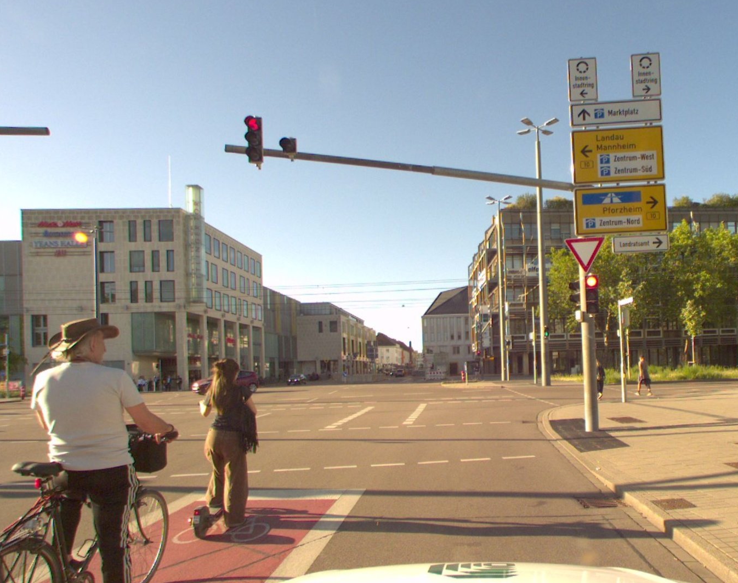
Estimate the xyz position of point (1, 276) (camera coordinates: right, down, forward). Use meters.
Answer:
(-40.43, -0.99, 69.46)

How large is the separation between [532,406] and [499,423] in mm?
4824

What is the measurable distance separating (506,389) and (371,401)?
767cm

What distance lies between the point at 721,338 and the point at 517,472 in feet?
226

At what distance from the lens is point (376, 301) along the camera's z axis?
113 ft

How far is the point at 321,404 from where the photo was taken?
2147cm

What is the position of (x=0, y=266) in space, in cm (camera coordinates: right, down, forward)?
(-4048, -220, 6968)

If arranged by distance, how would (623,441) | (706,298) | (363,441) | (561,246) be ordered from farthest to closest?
(706,298) → (561,246) → (363,441) → (623,441)

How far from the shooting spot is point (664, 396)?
1849cm

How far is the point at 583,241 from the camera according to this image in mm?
10824

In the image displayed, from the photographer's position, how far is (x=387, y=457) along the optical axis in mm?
8509

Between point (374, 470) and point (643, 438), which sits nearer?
point (374, 470)

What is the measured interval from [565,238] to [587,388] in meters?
16.5

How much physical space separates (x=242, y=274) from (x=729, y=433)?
81201 millimetres

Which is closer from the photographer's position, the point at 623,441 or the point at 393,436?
the point at 623,441

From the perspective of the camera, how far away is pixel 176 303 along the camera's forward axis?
6701 cm

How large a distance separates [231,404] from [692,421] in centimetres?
1004

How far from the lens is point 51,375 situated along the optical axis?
3.20 metres

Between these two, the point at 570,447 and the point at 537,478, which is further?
the point at 570,447

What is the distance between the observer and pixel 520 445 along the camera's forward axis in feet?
29.7

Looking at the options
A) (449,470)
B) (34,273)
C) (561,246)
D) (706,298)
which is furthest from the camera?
(34,273)

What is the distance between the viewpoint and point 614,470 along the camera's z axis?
6350 mm

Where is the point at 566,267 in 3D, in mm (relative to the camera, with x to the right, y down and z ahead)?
(20971, -2667, 54072)
